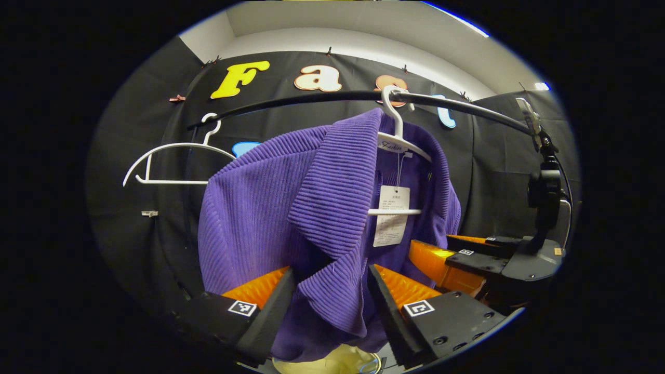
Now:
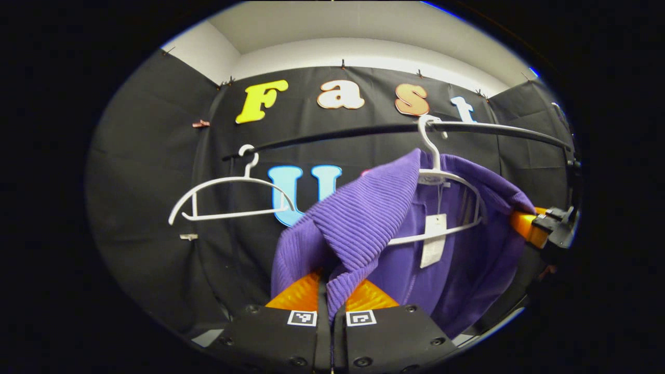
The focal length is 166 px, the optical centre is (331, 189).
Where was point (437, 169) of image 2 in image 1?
[399, 136]
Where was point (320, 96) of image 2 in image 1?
[298, 78]
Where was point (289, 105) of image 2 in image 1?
[266, 84]
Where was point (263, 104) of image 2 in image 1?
[240, 81]
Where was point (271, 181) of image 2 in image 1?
[232, 154]
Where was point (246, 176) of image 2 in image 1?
[204, 144]
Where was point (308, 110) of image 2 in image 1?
[283, 89]
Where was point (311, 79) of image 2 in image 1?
[293, 62]
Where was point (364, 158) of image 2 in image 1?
hidden
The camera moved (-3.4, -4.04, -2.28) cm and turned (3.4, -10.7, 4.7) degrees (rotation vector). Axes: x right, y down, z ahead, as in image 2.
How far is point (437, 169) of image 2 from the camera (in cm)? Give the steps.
Same point in image 1: (399, 136)
Lens distortion: too large to triangulate
Depth ≈ 18.4 cm
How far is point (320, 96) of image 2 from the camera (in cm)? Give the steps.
Same point in image 1: (298, 78)
Lens distortion: too large to triangulate
Depth ≈ 73.1 cm
